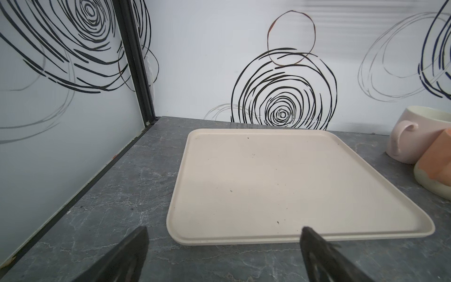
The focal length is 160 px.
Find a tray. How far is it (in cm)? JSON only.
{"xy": [262, 183], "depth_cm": 28.5}
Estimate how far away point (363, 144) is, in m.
0.408
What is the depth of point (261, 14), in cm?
39.4
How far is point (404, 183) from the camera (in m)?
0.301
